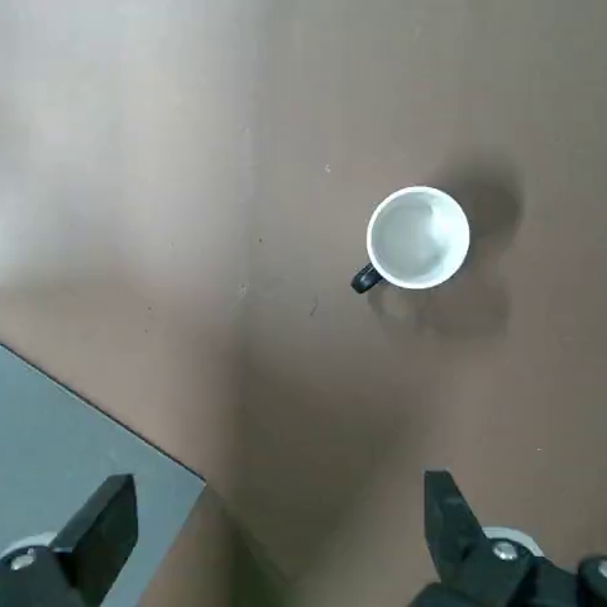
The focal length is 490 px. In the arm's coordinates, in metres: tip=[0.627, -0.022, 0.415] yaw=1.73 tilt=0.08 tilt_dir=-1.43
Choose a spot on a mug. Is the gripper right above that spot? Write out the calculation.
Mug: at (419, 239)
Where the gripper would land: (335, 312)
Gap right in the picture ≈ 0.093 m
Gap up in the picture ≈ 0.081 m
Picture right, in the arm's axes = (cos(yaw), sin(yaw)) = (cos(1.73), sin(1.73)) = (-0.159, 0.987)
Picture up, in the arm's axes = (-sin(yaw), cos(yaw)) = (-0.987, -0.159)
Move = gap right × picture right + gap up × picture up = 0.093 × (-0.159, 0.987) + 0.081 × (-0.987, -0.159) = (-0.095, 0.079) m
Goal = tip + move = (0.627, -0.022) + (-0.095, 0.079) = (0.532, 0.057) m
Length of the move = √((-0.095)² + 0.079²) = 0.124 m
Lined up (within 0.02 m)? 0.124 ≥ 0.02, so no
